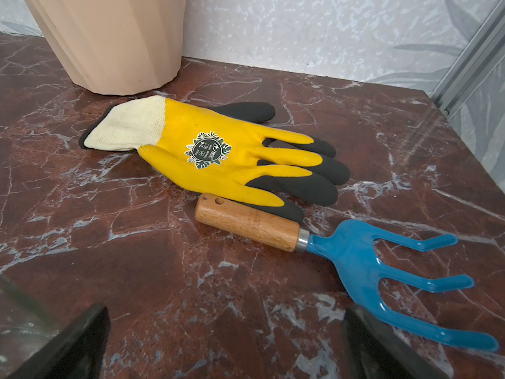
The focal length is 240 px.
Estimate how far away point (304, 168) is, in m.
0.210
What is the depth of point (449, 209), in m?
0.232
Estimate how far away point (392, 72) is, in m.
0.403
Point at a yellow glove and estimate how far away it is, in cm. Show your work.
Position in the image: (205, 148)
Opposite edges: (98, 122), (316, 181)
Size in the image = √((316 - 98)² + (181 - 122)²) = 226 px
True size ≈ 21.7 cm
Depth = focal length · true size / size in the image = 240 · 21.7 / 226 = 23.0 cm
